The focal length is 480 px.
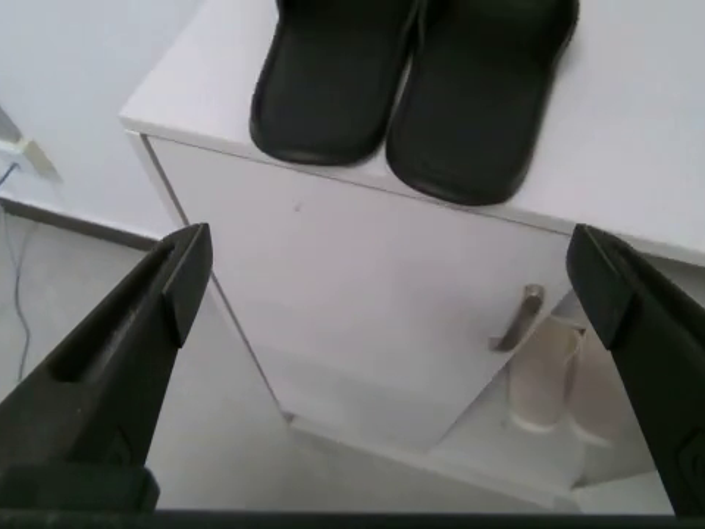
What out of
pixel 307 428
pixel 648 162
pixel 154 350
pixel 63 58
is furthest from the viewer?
pixel 307 428

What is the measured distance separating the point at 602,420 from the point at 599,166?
1.532ft

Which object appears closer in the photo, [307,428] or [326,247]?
[326,247]

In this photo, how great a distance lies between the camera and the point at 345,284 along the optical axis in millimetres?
371

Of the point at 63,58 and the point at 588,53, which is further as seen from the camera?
the point at 63,58

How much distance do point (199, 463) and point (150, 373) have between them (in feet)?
3.180

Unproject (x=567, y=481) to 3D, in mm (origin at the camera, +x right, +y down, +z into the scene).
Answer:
(357, 359, 793)

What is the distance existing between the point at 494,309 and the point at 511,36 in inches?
7.02

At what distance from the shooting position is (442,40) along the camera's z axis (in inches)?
11.37

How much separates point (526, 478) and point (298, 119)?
0.764 metres

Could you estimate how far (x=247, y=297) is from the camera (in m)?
0.444

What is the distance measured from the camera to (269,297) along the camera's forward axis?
43.1 cm

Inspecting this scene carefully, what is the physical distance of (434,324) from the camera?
0.389 metres

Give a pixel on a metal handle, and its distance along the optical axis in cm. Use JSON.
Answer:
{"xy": [522, 318], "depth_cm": 33.0}

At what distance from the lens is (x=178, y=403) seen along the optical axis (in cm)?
99.9

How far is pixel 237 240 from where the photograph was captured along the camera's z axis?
357 millimetres

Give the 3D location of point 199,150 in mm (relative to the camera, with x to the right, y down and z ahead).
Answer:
(-88, -65, 279)

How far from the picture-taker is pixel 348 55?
28.3cm

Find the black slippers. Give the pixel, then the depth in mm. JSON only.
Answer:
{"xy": [470, 110], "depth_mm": 261}
